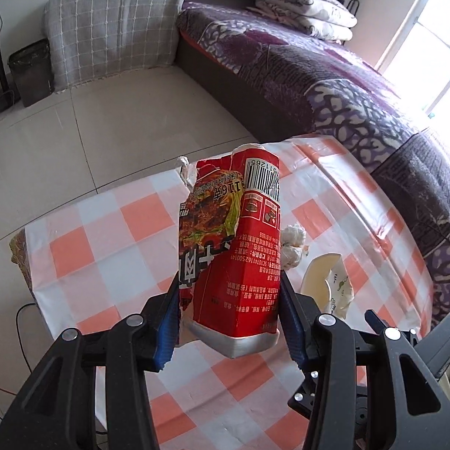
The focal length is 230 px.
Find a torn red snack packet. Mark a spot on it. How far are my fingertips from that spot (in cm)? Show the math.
Where the fingertips would meet: pixel (230, 280), depth ≈ 13.1 cm
Torn red snack packet: pixel (230, 215), depth ≈ 9.6 cm
Forward = object depth − fingertip depth = 9.6 − 13.1 = -3.5 cm
Right of the fingertips ≈ 0.0 cm
Down from the fingertips ≈ -3.7 cm
Straight-line distance = √(forward² + right² + down²) = √((-3.5)² + 0.0² + (-3.7)²) = 5.1 cm
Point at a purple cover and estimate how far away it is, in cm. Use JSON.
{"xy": [320, 84], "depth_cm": 53.2}
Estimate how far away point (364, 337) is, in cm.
6.9
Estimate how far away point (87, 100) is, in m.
0.751
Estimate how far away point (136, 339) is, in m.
0.067
